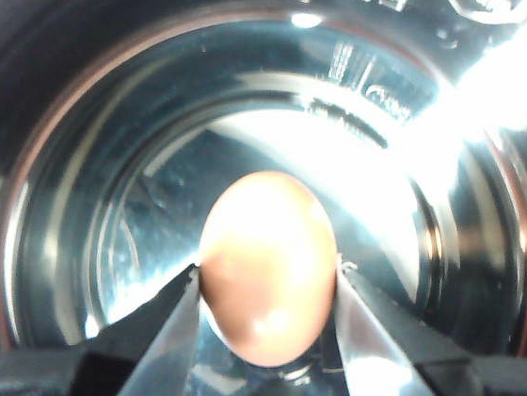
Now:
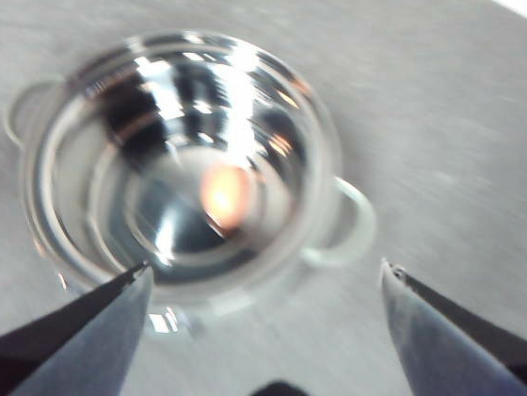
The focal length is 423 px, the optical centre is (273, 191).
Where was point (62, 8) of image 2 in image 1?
out of view
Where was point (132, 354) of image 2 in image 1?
on the gripper
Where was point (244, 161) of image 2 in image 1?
[402, 183]
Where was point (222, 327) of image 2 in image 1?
out of view
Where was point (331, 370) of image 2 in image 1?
out of view
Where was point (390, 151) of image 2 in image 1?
out of view
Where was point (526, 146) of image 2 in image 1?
out of view
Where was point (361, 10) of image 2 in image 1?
out of view
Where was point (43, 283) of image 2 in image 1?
out of view
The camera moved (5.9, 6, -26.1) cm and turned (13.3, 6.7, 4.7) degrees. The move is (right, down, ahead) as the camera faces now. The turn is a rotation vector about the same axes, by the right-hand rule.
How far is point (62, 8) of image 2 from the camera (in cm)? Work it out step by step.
Match in image 1: out of view, so can't triangulate
Estimated depth: about 51.3 cm
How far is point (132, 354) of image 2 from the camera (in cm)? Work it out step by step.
Match in image 1: it moves with the camera, so can't triangulate
Estimated depth: about 11.0 cm
